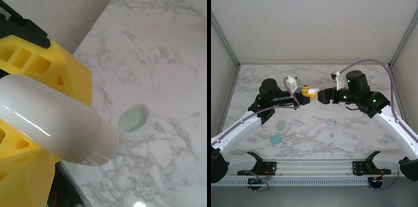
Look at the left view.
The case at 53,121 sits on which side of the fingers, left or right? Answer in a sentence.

To reach the case at 53,121, the hand has to go left.

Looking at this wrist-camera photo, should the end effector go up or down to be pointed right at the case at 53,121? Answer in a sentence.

Per the wrist feed, pointing the jaws at the case at 53,121 needs a move up.

